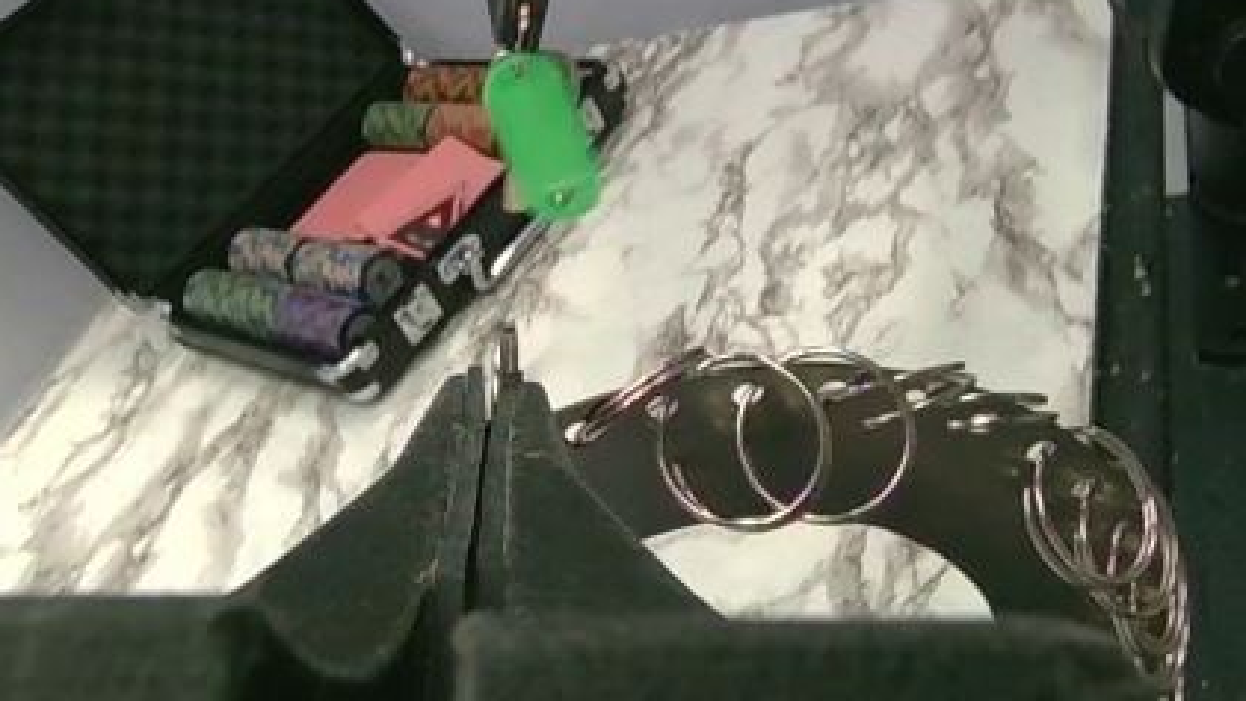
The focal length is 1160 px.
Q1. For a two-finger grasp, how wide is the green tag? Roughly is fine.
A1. Roughly 2 cm.

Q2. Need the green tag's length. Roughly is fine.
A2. Roughly 4 cm.

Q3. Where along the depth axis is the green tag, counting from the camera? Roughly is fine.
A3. Roughly 30 cm.

